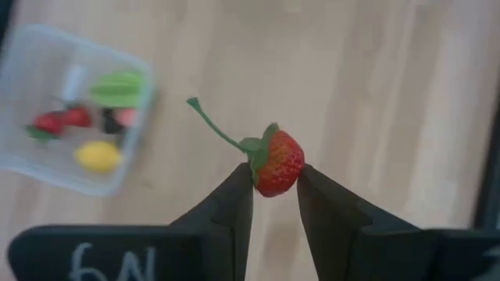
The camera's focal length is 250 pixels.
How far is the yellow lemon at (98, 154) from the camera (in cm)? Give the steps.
True span ≈ 4.2 cm
Opposite edges: (98, 141), (98, 172)
Apparent span = 172 - 141 = 31 px
Distance = focal length · true span / apparent span = 250 · 4.2 / 31 = 33.9 cm
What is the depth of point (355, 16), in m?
0.377
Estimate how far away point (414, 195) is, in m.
0.365
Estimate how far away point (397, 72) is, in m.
0.374
